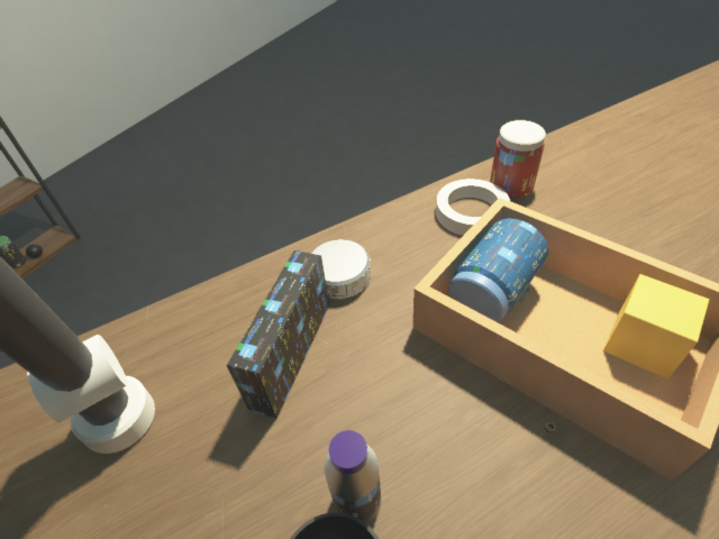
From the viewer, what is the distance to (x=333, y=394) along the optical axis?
53.7 cm

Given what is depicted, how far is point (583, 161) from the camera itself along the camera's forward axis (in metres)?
0.808

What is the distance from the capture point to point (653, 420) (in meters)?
0.421

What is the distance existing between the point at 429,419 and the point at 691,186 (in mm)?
581

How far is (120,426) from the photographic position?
48.8cm

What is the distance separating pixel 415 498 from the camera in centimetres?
45.7

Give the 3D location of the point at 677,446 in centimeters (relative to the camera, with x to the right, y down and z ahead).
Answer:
(28.2, 15.6, 42.1)

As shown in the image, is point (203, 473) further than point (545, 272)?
No

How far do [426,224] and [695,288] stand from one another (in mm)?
346

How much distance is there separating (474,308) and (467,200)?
253mm

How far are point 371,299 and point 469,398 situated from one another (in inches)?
7.09

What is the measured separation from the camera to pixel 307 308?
54.5 cm

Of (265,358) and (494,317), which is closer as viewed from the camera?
(265,358)

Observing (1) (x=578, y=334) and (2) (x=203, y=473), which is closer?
(2) (x=203, y=473)

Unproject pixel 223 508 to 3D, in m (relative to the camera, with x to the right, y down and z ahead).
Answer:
(-0.132, 0.231, 0.461)

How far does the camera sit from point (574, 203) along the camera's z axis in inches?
28.92

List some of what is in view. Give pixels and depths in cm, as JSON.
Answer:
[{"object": "bottle", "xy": [353, 476], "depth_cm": 37.3}, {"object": "can", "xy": [344, 267], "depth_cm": 62.2}, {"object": "box", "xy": [657, 326], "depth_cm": 48.5}]

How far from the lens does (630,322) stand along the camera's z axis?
502 mm
